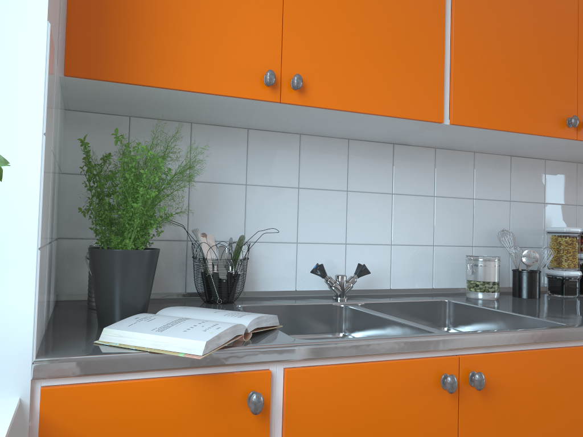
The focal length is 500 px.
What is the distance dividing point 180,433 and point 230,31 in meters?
0.93

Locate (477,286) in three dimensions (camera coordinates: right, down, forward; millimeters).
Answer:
(694, 254, 1742)

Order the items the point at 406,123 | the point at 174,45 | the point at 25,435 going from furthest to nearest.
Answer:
1. the point at 406,123
2. the point at 174,45
3. the point at 25,435

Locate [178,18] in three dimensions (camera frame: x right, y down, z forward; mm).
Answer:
(-236, -469, 1217)

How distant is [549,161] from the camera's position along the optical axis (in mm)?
2127

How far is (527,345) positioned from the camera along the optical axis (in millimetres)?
1195

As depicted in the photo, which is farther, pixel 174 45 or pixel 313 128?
pixel 313 128

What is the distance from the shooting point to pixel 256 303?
149cm

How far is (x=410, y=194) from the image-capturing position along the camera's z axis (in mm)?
1873

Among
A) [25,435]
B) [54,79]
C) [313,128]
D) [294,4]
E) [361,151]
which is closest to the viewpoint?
[25,435]

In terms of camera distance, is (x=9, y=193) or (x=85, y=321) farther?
(x=85, y=321)

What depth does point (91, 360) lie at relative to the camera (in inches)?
33.0

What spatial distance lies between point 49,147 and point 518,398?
1143 millimetres

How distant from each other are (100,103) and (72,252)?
0.43 m

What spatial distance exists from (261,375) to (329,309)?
0.64 m

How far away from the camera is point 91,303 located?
1.30 meters

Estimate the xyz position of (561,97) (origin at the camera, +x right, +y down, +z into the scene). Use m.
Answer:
(0.94, -0.38, 1.66)

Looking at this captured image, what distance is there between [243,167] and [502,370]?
94cm

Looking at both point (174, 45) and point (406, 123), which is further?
point (406, 123)

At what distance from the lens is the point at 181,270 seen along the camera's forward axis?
157 centimetres

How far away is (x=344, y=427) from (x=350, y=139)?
1.05 metres

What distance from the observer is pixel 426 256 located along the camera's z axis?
189 cm

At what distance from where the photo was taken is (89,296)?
131 centimetres
